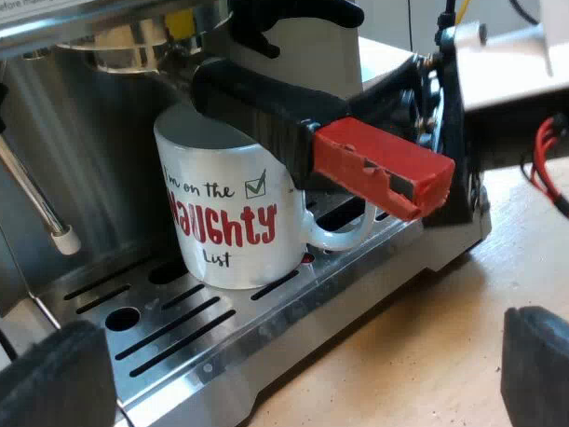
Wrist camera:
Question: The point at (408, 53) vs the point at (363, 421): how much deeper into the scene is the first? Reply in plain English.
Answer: Depth difference is 18.7 in.

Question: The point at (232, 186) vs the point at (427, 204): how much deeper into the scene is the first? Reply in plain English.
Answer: Depth difference is 4.8 in.

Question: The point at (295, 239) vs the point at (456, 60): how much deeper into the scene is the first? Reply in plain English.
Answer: Depth difference is 3.2 in.

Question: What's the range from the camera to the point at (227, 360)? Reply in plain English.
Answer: The depth is 11.7 in.

